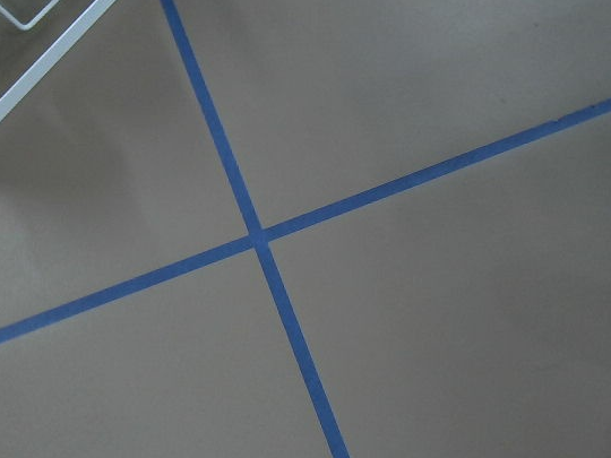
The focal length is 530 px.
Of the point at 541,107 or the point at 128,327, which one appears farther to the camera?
the point at 541,107

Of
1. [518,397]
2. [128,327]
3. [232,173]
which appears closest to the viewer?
[518,397]

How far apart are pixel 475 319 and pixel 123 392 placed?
0.239m

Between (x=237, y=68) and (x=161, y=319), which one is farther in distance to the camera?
(x=237, y=68)

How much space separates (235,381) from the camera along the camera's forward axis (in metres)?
0.347

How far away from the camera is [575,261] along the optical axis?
0.357 meters

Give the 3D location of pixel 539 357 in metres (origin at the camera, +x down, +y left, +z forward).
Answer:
(0.086, -0.155, 0.342)

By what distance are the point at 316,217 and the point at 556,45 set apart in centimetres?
22.8

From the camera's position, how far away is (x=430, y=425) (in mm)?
335

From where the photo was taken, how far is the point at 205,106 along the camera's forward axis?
15.64 inches

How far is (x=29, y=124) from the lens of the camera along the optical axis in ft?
1.308

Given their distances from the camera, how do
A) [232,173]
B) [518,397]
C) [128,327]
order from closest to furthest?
[518,397]
[128,327]
[232,173]

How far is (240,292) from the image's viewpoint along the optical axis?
36.1cm

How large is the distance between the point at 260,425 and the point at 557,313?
211 millimetres

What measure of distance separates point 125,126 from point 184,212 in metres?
0.082

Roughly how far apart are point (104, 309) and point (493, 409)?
26.8 cm

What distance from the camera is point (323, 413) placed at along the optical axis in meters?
0.340

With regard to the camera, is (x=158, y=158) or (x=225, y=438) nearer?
(x=225, y=438)

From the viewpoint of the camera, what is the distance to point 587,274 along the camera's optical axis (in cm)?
35.5

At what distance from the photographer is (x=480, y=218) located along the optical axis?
1.207 ft

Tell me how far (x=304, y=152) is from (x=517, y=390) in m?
0.219

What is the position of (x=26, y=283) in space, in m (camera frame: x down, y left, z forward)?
(0.038, 0.192, 0.369)

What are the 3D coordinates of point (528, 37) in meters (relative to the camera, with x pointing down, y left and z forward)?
(-0.147, -0.171, 0.403)
